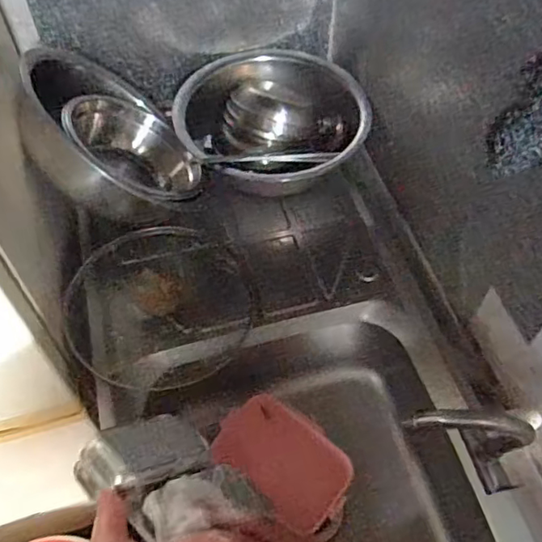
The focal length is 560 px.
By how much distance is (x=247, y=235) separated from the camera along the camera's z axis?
3.241ft

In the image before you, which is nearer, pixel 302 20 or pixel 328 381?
pixel 328 381

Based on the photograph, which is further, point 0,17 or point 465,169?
point 0,17

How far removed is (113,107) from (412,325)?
0.607m

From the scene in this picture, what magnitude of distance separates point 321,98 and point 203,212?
313 millimetres

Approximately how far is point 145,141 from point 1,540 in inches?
38.51

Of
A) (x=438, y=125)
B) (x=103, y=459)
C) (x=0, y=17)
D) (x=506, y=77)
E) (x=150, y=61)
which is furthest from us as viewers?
(x=150, y=61)

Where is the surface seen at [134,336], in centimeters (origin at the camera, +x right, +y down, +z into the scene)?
(-20.4, 9.8, 84.3)

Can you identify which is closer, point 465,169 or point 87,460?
point 87,460

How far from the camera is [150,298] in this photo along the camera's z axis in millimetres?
859

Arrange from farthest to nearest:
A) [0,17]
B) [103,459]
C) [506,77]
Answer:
[0,17] > [506,77] > [103,459]

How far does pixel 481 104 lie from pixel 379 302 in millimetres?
337

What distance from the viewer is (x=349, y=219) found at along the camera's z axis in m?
0.991

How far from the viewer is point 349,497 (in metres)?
0.862

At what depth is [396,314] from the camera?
0.869m

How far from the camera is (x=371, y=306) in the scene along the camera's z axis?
0.884 metres

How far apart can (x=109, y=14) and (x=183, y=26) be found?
0.132 metres

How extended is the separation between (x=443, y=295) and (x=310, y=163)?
329mm

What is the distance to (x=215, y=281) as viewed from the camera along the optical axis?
0.898 meters

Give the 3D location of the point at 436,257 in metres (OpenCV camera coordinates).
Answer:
(0.264, -0.021, 0.897)

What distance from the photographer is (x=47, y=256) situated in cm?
79.4

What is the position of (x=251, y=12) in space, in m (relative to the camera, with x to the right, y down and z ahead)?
(-0.036, -0.483, 1.053)

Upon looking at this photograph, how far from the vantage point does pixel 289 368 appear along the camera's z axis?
3.015 feet
